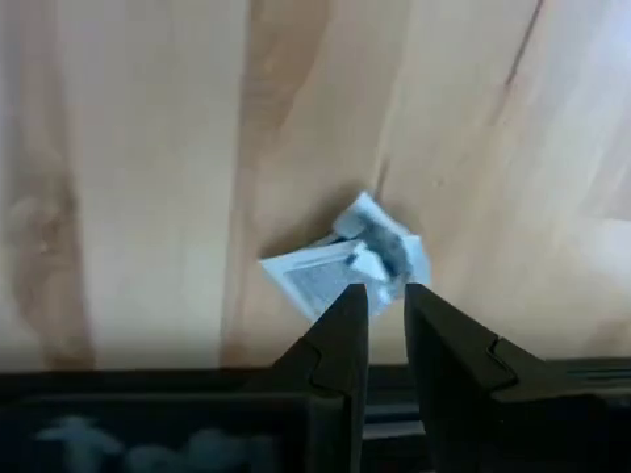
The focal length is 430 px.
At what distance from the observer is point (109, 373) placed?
6.58 inches

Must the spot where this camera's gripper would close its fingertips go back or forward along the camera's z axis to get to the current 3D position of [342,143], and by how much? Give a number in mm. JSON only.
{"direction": "forward", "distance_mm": 25}

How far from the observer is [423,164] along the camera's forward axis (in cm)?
14.0

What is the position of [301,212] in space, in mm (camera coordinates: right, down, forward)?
(-4, -8, 143)

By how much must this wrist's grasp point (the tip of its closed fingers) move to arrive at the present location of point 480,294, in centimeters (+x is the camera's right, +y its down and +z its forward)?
(4.9, 0.7, 6.7)

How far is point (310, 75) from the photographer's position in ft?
0.40

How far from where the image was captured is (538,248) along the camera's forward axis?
0.17 m

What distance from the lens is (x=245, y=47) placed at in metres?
0.12

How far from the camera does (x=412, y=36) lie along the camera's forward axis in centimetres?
11.8

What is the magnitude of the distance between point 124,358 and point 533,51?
17.6cm

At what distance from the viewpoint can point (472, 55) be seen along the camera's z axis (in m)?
0.12

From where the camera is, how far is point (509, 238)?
0.530 ft

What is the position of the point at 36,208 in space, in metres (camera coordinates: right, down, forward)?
(-0.081, -0.008, 0.131)

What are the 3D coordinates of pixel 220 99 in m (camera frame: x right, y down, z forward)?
(-0.026, -0.038, 0.121)

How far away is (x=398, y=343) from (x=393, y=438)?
0.04 metres

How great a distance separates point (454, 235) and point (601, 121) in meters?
0.07

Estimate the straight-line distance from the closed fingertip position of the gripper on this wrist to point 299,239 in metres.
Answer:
0.05

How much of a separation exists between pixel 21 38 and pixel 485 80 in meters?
0.12

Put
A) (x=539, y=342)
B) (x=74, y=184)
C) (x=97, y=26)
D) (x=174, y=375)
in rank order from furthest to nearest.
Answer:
1. (x=539, y=342)
2. (x=174, y=375)
3. (x=74, y=184)
4. (x=97, y=26)

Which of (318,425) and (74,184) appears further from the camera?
(74,184)

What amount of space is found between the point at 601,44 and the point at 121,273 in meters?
0.17

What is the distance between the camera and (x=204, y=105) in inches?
4.78

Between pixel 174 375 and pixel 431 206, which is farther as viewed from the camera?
pixel 174 375

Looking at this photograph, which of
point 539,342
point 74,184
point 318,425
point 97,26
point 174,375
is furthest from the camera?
point 539,342

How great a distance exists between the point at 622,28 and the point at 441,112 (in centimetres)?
6.3

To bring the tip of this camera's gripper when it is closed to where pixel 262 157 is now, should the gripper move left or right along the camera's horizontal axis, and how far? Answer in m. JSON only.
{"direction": "left", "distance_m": 0.037}

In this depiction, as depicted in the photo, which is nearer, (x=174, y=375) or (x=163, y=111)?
(x=163, y=111)
